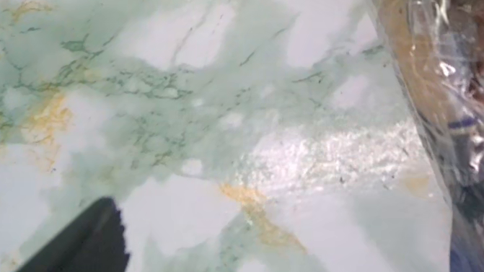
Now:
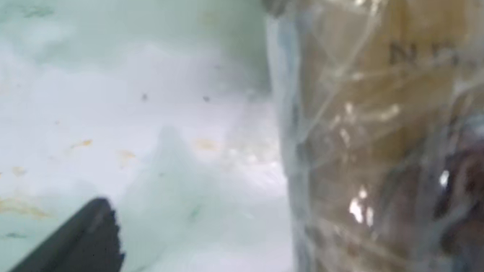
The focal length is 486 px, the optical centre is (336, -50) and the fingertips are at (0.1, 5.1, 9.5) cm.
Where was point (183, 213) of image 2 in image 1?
out of view
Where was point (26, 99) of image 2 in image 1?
out of view
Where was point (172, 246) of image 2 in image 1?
[130, 17]
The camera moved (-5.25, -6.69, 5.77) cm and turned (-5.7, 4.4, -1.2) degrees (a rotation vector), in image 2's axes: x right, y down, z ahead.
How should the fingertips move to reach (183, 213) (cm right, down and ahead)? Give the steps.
Match in image 1: out of view, so can't triangulate
Depth ≈ 12.2 cm
Right of the camera ≈ -3.9 cm
Down from the camera ≈ 6.2 cm
From the fingertips = (right, down, depth) − fingertips = (-3.9, 6.2, 12.2) − (0.1, 5.1, 9.5) = (-4.0, 1.1, 2.7) cm
Between the fingers? no
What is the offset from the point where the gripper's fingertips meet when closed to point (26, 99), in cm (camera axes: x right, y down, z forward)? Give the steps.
Match in image 1: out of view, so can't triangulate
Depth ≈ 12.7 cm
Right of the camera ≈ -8.2 cm
Down from the camera ≈ 3.7 cm
From the fingertips = (right, down, depth) − fingertips = (-8.2, 3.7, 12.7) − (0.1, 5.1, 9.5) = (-8.3, -1.4, 3.2) cm
Between the fingers? no
